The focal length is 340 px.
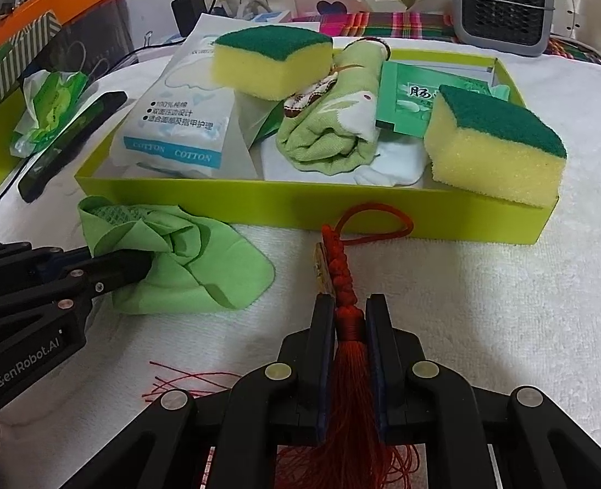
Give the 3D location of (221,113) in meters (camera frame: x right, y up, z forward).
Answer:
(-0.043, 0.067, 0.165)

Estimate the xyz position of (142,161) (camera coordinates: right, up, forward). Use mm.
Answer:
(-91, 45, 173)

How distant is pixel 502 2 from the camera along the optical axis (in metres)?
0.239

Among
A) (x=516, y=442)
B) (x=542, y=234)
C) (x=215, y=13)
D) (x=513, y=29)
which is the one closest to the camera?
(x=516, y=442)

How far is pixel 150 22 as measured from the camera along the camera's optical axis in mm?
517

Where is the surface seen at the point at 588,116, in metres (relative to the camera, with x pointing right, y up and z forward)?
(0.232, 0.102, 0.185)

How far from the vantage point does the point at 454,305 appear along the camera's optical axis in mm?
131

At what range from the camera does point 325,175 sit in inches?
7.24

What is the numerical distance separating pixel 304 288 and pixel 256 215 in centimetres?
4.4

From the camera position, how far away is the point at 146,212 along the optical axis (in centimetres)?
17.5

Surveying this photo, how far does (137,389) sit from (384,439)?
12.1 centimetres

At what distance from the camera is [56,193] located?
256 mm

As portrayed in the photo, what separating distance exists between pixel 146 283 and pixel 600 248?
23.7cm

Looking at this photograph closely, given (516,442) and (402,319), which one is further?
(402,319)

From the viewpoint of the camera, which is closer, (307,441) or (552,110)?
(307,441)

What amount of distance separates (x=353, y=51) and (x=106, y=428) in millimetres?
256

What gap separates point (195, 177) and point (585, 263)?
0.210m

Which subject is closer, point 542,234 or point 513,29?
point 542,234

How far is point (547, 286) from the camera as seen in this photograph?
12.3 centimetres

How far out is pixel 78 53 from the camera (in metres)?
0.445

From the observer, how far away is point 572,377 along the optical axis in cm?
9.7

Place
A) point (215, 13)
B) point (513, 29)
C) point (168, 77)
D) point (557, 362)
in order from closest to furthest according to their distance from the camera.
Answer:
point (557, 362)
point (168, 77)
point (513, 29)
point (215, 13)

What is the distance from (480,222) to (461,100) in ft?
0.176
